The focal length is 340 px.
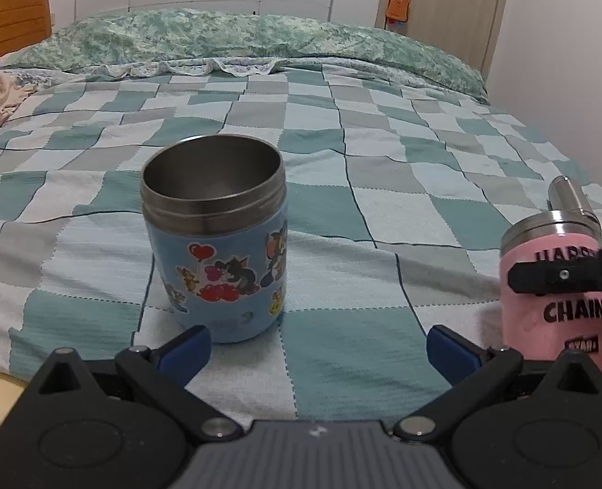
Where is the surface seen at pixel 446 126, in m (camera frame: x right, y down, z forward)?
(0.325, -0.268, 0.684)

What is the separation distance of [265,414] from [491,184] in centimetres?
47.0

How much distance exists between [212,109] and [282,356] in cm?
50.9

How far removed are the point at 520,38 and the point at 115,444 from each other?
2641mm

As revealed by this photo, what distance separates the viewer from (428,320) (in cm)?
24.4

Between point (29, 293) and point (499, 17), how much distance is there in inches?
110.98

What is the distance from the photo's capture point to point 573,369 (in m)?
0.07

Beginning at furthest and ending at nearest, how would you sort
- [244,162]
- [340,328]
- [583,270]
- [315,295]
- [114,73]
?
[114,73] → [315,295] → [340,328] → [244,162] → [583,270]

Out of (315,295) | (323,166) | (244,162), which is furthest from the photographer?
(323,166)

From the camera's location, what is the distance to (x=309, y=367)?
204 millimetres

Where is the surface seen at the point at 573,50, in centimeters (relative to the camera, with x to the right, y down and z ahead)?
(153.9, -112.4, 122.7)

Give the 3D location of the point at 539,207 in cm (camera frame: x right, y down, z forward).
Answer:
(37.0, -5.8, 43.2)

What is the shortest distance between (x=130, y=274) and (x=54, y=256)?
83mm

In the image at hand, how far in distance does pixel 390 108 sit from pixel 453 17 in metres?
1.84

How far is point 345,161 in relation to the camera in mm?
454

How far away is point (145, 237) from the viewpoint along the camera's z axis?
276 mm

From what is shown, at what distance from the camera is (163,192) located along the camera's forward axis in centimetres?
18.8

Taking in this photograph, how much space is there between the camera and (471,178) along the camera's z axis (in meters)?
0.48

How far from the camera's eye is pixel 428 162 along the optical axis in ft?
1.62

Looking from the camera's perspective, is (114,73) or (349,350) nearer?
(349,350)

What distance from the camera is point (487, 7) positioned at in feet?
5.60

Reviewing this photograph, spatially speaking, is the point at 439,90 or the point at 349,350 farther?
the point at 439,90

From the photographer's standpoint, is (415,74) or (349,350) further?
(415,74)
